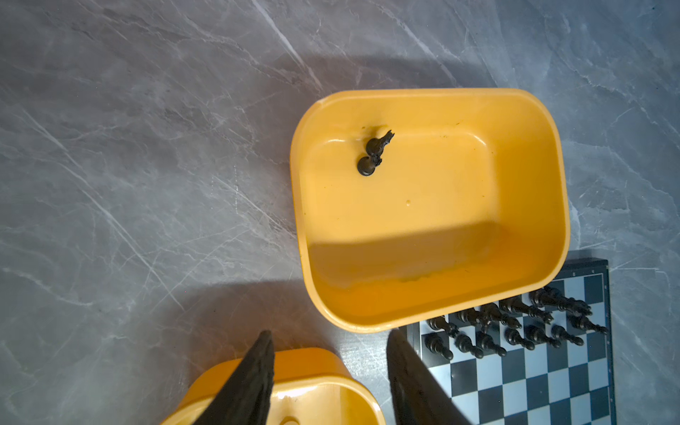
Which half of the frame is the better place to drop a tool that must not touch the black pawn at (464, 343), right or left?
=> left
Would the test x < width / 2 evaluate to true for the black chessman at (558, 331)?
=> no
